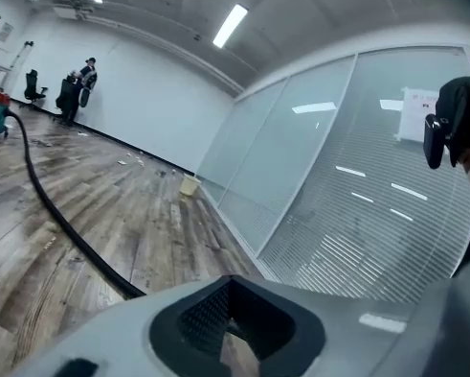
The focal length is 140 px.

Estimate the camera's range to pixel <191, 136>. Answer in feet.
Pixel <191, 136> sits about 12.0 feet away.
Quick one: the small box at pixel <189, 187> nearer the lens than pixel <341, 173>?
no
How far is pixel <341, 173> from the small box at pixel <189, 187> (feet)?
My estimate is 5.7 feet.
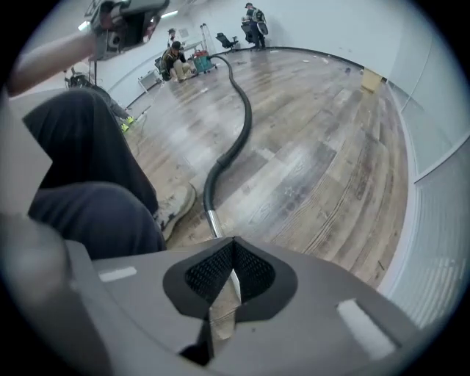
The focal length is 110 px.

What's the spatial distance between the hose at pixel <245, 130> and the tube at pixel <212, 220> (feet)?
Straight line: 1.4 feet.
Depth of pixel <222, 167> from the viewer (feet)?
Looks like 1.5 feet.
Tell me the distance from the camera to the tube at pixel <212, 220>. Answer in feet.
About 1.2 feet.
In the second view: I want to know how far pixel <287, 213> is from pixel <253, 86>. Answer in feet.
Somewhere around 3.4 feet.
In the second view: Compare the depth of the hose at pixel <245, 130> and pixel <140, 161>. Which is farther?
It's pixel <140, 161>.
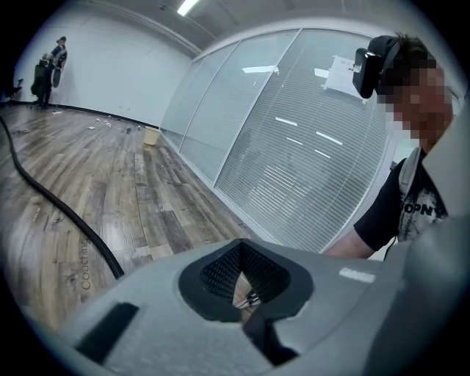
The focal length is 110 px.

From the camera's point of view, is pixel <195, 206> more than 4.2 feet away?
no
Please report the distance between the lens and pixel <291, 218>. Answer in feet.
2.3 feet from the camera.
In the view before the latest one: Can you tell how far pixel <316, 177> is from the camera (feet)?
Somewhere near 1.2 feet.
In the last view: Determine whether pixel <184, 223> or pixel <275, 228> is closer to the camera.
Pixel <184, 223>.
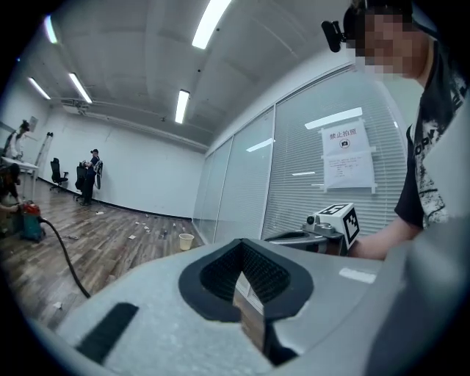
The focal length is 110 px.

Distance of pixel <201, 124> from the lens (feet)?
11.5 feet, roughly.
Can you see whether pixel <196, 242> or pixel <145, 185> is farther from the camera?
Looks like pixel <145, 185>.
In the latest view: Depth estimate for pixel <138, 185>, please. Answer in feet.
The camera is 9.3 feet from pixel <138, 185>.
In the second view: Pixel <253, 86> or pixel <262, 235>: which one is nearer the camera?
Pixel <262, 235>, by the look of it.
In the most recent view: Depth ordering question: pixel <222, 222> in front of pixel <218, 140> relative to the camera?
yes
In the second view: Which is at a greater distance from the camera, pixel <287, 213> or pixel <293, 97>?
The farther one is pixel <293, 97>.
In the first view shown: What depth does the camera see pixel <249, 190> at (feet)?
It's 5.2 feet away.
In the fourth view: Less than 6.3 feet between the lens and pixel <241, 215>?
yes
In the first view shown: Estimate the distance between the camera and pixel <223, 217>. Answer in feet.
The camera is 5.9 feet from pixel <223, 217>.
